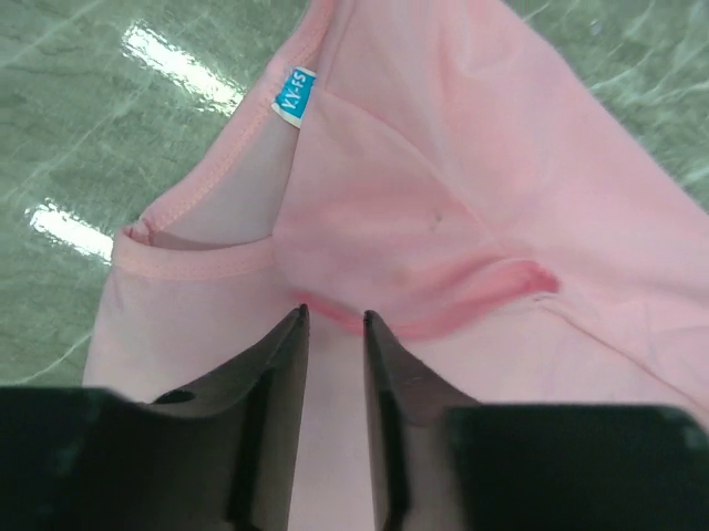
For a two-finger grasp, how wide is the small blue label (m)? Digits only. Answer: 0.012
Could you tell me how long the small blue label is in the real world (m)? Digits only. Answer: 0.024
